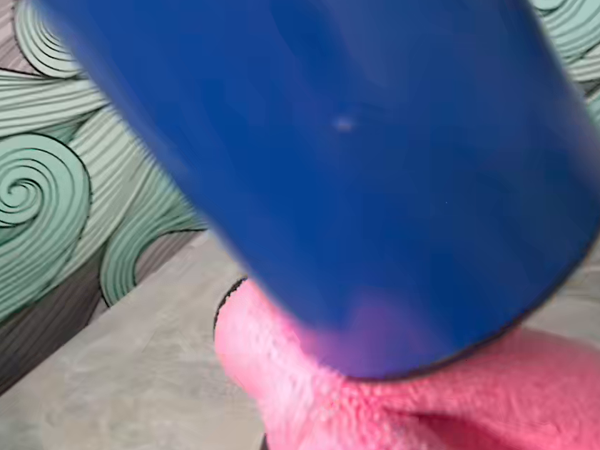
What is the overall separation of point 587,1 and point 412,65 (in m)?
0.644

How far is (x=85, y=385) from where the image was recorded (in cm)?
60.4

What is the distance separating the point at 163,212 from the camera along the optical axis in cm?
80.9

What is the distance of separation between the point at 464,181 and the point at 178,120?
3.9cm

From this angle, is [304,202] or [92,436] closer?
[304,202]

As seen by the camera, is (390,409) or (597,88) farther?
(597,88)

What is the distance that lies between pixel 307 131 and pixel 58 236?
2.419 ft

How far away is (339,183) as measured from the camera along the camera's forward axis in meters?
0.062

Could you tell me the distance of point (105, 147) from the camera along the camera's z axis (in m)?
0.723

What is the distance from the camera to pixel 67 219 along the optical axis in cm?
71.1

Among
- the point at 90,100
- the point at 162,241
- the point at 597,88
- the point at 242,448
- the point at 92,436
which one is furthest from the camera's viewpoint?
the point at 162,241

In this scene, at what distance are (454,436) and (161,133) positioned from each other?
0.188 ft

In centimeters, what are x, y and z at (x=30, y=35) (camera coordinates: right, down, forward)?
(-35.8, -23.6, 61.6)

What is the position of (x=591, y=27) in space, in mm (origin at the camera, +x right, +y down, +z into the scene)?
(362, -230, 568)

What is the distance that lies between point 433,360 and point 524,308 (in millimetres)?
14

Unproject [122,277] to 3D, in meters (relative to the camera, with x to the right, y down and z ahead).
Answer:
(-0.283, 0.073, 0.788)

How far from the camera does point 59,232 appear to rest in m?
0.708

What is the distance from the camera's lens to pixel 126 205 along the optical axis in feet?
2.510

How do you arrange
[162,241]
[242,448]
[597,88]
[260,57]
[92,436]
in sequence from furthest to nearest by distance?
[162,241] → [597,88] → [92,436] → [242,448] → [260,57]

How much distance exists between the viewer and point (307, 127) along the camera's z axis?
0.196 ft

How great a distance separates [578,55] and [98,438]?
70.4 cm

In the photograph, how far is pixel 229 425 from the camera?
48.2 centimetres

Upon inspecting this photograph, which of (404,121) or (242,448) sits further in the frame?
(242,448)
